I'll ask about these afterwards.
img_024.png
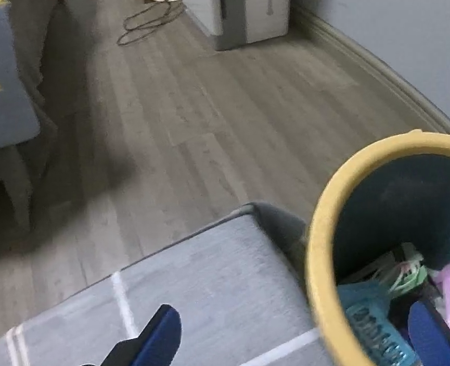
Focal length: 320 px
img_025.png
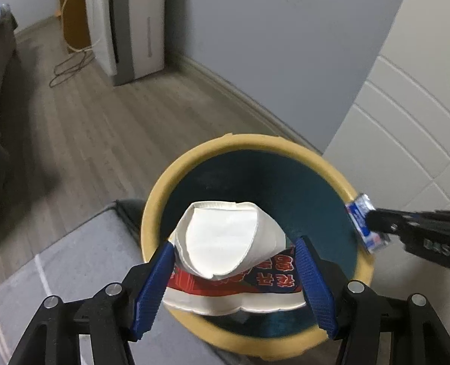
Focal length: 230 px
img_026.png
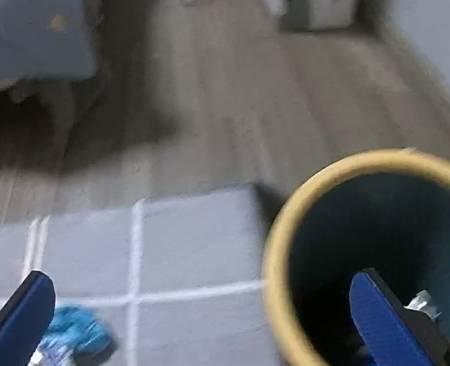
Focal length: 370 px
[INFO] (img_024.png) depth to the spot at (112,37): 106 cm
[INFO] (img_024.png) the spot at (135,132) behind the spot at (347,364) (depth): 55 cm
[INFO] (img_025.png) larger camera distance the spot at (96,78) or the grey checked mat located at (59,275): The spot at (96,78)
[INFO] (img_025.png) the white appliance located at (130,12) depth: 59 cm
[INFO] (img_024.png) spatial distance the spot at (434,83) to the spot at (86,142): 77 cm
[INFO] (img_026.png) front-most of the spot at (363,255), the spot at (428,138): The spot at (363,255)
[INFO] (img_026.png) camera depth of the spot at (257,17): 103 cm
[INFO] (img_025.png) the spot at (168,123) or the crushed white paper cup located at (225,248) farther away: The spot at (168,123)
